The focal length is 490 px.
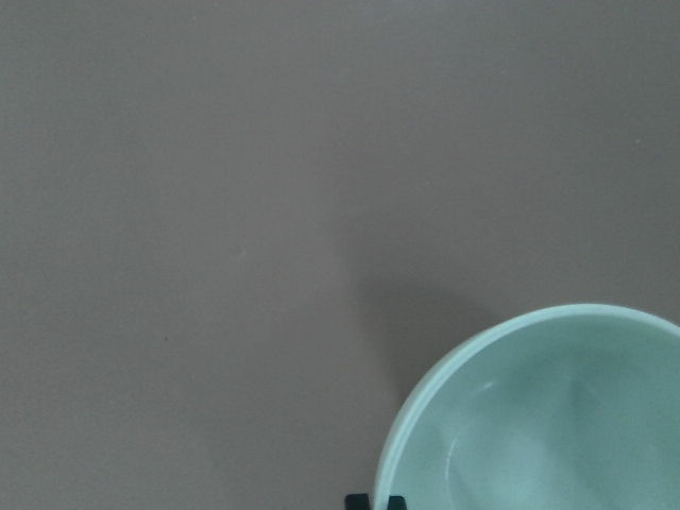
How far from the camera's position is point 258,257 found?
22.9 centimetres

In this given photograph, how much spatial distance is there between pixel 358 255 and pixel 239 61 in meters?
0.111

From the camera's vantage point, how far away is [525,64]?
10.41 inches

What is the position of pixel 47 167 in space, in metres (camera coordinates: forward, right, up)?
(0.219, -0.130, 0.040)

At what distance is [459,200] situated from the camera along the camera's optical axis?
0.250 meters

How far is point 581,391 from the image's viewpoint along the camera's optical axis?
0.203m

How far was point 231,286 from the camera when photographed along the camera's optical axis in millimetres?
226

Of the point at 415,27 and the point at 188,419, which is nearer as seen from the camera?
the point at 188,419

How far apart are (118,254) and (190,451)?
0.302 feet

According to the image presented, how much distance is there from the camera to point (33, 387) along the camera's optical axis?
20.7 cm

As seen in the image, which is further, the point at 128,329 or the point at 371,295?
the point at 371,295

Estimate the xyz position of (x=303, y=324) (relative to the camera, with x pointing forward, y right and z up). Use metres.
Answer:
(0.229, -0.017, -0.031)

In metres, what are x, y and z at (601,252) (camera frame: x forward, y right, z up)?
(0.255, 0.135, 0.003)

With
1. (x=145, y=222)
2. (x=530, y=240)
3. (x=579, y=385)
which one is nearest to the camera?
(x=579, y=385)

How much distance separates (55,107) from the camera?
223 mm

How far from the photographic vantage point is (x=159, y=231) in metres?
0.224

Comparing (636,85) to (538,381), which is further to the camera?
(636,85)

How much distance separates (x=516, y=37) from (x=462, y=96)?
47 millimetres

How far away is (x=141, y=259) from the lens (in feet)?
0.724

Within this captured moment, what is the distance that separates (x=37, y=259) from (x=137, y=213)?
1.80 inches

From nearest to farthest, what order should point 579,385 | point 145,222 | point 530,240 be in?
point 579,385
point 145,222
point 530,240

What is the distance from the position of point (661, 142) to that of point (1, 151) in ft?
1.073
